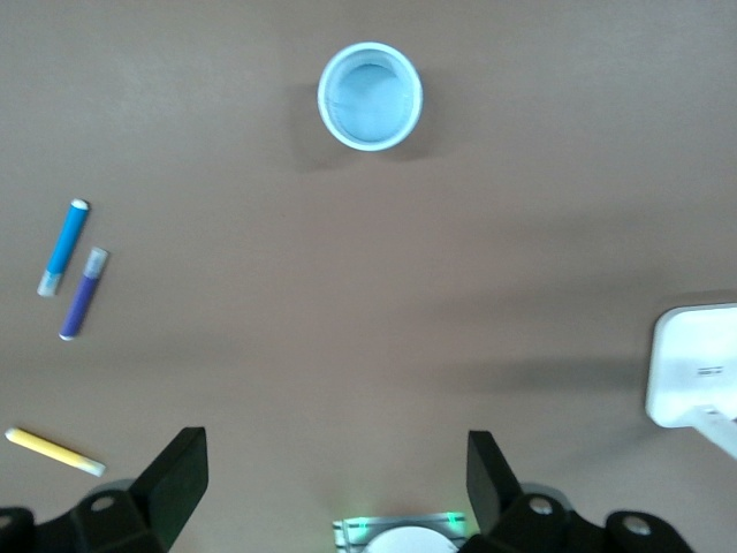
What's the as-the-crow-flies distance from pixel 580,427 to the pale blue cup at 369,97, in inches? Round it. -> about 20 in
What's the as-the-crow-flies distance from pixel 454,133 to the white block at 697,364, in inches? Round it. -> about 17 in
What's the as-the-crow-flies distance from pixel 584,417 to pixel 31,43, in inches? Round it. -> about 31 in
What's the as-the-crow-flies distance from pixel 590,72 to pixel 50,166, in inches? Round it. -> about 24 in
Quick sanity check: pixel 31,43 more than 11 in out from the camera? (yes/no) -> yes
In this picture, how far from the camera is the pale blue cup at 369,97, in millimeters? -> about 480 mm
